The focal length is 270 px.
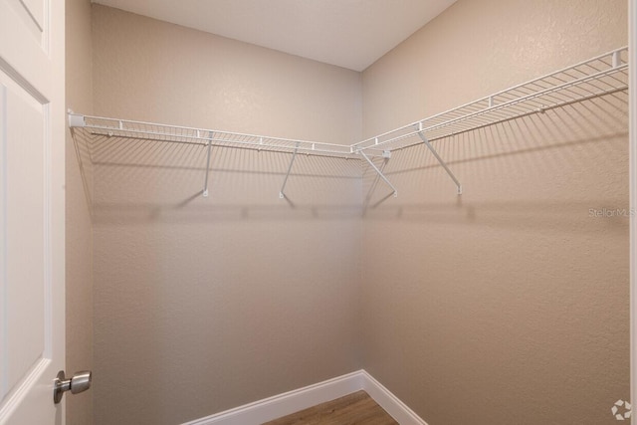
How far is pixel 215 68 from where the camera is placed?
163 centimetres

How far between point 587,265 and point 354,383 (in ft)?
5.61

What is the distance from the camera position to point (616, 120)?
0.88 m

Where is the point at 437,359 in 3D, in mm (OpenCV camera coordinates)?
(668, 828, 1497)

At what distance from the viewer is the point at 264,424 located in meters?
1.72

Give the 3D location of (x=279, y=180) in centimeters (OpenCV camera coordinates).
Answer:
(-27, -22, 180)

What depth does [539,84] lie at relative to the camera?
3.54 feet

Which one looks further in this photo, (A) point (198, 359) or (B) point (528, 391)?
(A) point (198, 359)

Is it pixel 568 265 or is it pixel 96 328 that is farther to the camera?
pixel 96 328

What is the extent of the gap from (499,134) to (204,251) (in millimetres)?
1658

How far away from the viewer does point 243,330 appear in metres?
1.70

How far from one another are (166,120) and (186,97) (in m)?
0.18

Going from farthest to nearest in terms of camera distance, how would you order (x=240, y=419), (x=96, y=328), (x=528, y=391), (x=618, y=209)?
(x=240, y=419), (x=96, y=328), (x=528, y=391), (x=618, y=209)

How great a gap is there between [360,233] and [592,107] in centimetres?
143

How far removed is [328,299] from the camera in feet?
6.52

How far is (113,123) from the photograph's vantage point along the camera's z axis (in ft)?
4.63

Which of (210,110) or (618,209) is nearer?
(618,209)

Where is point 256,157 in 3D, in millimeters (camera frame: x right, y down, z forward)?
(-405, -357, 1736)

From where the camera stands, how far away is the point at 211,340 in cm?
162

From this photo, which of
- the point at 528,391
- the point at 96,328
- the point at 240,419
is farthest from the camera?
the point at 240,419

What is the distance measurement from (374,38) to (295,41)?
51cm

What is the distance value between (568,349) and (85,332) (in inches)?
80.0

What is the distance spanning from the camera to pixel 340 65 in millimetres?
2006
